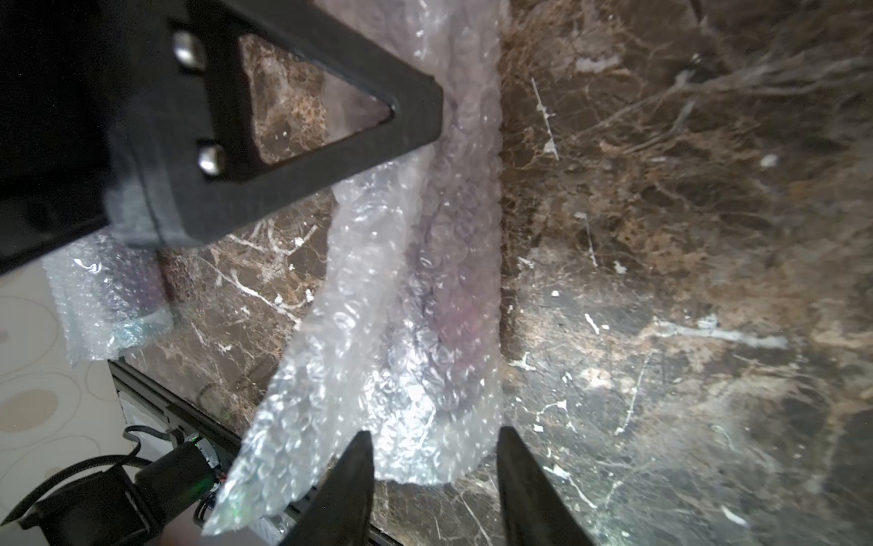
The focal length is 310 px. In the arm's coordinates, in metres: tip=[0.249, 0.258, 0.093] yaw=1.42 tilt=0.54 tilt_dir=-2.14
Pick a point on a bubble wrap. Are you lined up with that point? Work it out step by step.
Bubble wrap: at (104, 277)
Spot straight below the gripper: (510, 335)
Offset right in the image ≈ -0.387 m
Offset up in the image ≈ -0.011 m (as if seen from straight overhead; perspective puts the point's pixel above the landing spot)
Image right, in the arm's axes = (cos(yaw), sin(yaw)) = (cos(1.42), sin(1.42)) = (0.150, 0.989)
Image up, in the arm's axes = (-sin(yaw), cos(yaw)) = (-0.989, 0.150)
Move = offset right × image right + offset up × image up = -0.387 × (0.150, 0.989) + (-0.011) × (-0.989, 0.150) = (-0.047, -0.384) m
Target = tip + move = (0.249, 0.258) + (-0.047, -0.384) = (0.202, -0.126) m
Distance to move = √((-0.047)² + (-0.384)²) = 0.387 m
Lined up (within 0.02 m)? 0.387 ≥ 0.02, so no
